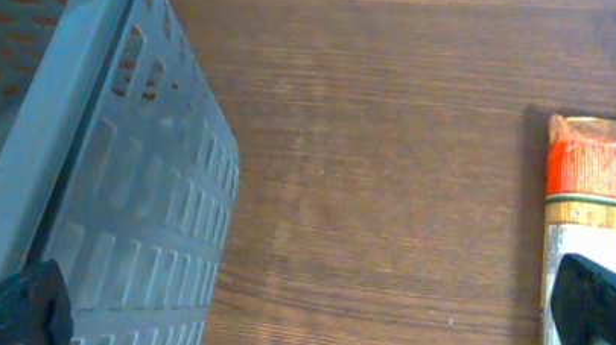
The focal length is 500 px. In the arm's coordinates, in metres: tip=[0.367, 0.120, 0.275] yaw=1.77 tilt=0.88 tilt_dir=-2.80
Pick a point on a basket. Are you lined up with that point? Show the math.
Basket: at (9, 64)
Going straight down, the gripper lands at: (378, 317)
Gap right in the image ≈ -0.289 m
Gap up in the image ≈ 0.190 m
Image right, in the arm's axes = (cos(yaw), sin(yaw)) = (cos(1.77), sin(1.77)) = (-0.198, 0.980)
Image up, in the arm's axes = (-sin(yaw), cos(yaw)) = (-0.980, -0.198)
Move = gap right × image right + gap up × image up = -0.289 × (-0.198, 0.980) + 0.190 × (-0.980, -0.198) = (-0.129, -0.321) m
Goal = tip + move = (0.367, 0.120) + (-0.129, -0.321) = (0.238, -0.201) m
Distance to move = √((-0.129)² + (-0.321)²) = 0.346 m
Lined up (within 0.02 m)? 0.346 ≥ 0.02, so no
